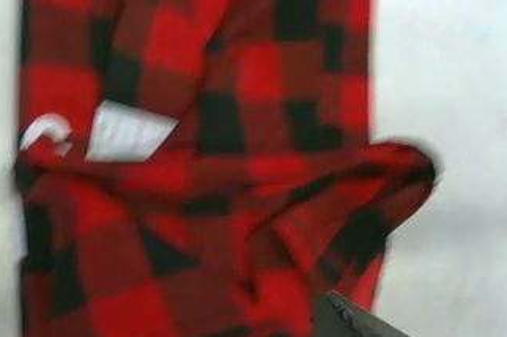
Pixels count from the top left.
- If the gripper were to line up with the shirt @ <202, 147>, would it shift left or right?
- right
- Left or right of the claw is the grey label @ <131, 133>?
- left
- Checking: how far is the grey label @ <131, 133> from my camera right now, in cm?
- 37.4cm
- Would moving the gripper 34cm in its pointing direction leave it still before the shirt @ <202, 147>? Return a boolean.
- false
